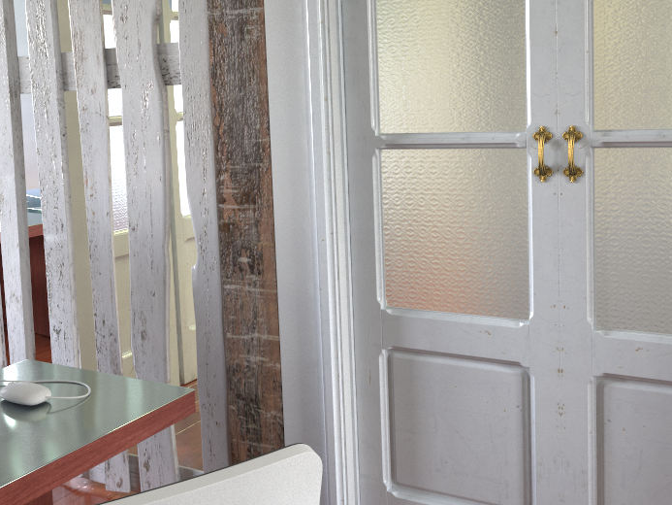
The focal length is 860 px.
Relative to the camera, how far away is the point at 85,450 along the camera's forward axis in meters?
1.28

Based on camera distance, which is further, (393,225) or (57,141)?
(57,141)

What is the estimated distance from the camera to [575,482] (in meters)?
2.00

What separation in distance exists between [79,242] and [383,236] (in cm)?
138

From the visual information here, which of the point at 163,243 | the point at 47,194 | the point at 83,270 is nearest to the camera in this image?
the point at 163,243

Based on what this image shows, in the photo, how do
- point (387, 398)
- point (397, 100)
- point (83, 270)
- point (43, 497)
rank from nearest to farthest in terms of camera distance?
1. point (43, 497)
2. point (397, 100)
3. point (387, 398)
4. point (83, 270)

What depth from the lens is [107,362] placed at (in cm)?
266

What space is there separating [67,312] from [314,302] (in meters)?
0.96

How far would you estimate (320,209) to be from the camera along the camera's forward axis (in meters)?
2.11

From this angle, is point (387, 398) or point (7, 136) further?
point (7, 136)

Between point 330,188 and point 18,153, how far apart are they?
119cm

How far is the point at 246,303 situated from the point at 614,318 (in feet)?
3.05

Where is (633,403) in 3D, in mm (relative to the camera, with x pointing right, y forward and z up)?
(640, 1917, -322)

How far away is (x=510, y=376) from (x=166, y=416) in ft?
3.00

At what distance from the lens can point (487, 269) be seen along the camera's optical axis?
203 centimetres

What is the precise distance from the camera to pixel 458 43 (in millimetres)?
1958

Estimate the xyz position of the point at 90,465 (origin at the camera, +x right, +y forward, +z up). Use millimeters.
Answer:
(-367, 1294, -317)

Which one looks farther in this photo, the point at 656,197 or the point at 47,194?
the point at 47,194

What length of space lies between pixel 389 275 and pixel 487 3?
2.27 ft

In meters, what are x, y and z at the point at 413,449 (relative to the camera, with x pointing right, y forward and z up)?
(0.19, 2.20, -0.49)

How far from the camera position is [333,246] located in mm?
2129

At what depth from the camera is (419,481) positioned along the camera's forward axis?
2.21 m

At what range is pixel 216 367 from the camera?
245 cm
